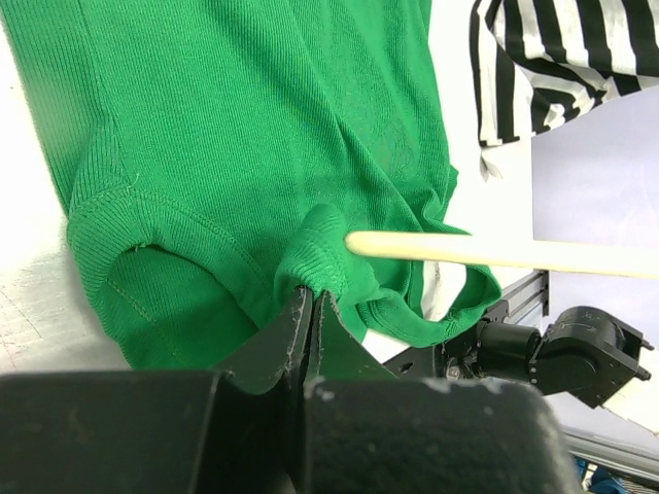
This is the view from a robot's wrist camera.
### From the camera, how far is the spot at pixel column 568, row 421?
Somewhere near 27.4in.

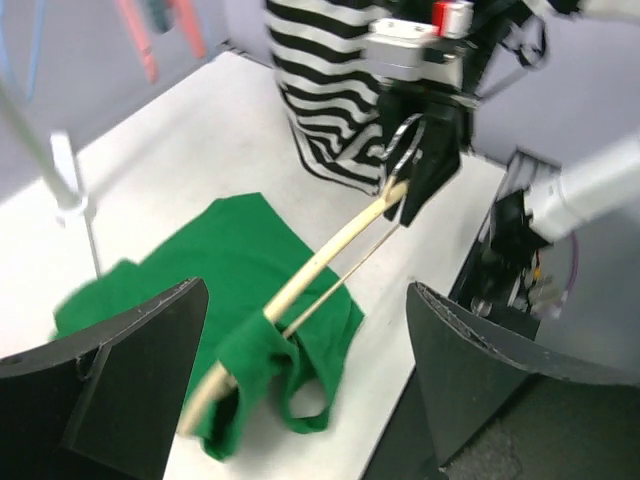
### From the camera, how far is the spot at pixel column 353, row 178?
Somewhere near 27.2in.

